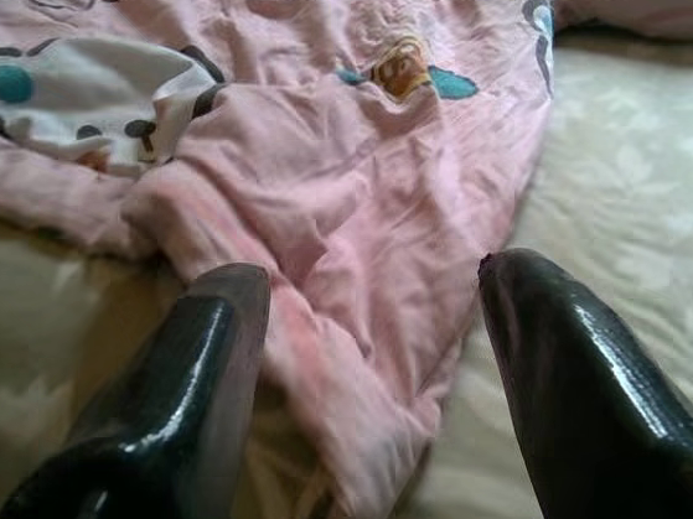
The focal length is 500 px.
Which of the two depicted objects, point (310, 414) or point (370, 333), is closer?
point (310, 414)

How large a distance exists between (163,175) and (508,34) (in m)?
0.331

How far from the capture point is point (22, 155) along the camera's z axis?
32.2cm

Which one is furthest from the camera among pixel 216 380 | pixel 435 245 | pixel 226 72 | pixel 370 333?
pixel 226 72

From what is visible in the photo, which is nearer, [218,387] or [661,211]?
[218,387]

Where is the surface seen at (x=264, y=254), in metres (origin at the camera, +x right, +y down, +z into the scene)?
(-0.038, -0.002, 0.232)

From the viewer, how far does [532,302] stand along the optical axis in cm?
7.9

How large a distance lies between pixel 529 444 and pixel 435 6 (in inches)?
18.74

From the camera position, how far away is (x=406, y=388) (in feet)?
0.682

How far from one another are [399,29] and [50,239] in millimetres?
322

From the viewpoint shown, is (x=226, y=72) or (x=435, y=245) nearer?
(x=435, y=245)

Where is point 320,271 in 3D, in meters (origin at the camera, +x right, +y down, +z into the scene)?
(-0.013, 0.006, 0.240)

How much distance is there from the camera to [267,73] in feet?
1.292

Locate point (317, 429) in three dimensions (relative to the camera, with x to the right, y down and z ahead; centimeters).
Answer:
(-1.0, 6.0, 17.5)

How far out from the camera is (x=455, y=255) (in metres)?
0.246

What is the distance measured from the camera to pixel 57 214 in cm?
28.9

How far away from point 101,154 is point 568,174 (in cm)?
32.3

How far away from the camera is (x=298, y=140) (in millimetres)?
292

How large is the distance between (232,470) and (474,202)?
0.230m

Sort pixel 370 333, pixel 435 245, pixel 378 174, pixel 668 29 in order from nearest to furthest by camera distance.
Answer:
pixel 370 333 → pixel 435 245 → pixel 378 174 → pixel 668 29

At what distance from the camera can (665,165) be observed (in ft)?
1.211

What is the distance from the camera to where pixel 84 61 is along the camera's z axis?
361mm

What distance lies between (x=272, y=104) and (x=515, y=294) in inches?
9.66
